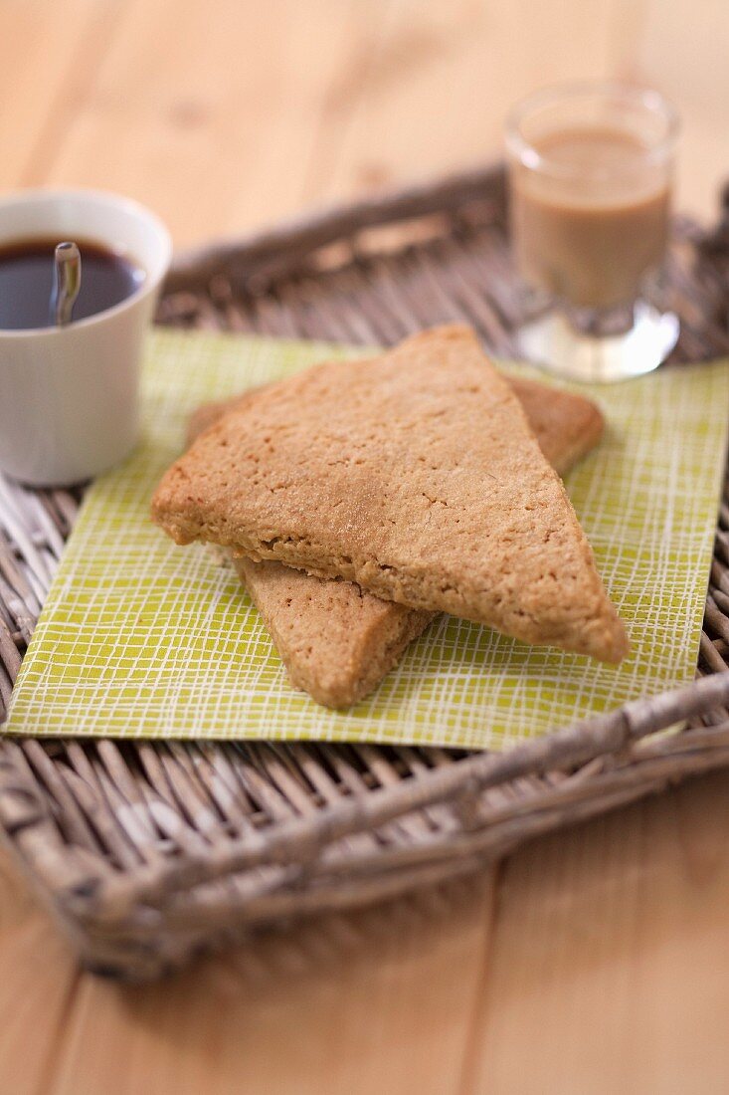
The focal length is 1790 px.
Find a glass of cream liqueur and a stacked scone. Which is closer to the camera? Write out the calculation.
Glass of cream liqueur: at (592, 228), depth ≈ 49.7 cm
Stacked scone: at (395, 511), depth ≈ 42.0 cm
Compare the depths: 42.0 < 49.7
Answer: stacked scone
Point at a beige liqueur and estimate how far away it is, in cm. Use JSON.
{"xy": [589, 217], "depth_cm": 49.5}
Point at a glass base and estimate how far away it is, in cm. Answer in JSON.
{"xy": [600, 349], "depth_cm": 50.8}
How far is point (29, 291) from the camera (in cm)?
45.9
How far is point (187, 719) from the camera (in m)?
0.408
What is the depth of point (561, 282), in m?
0.512
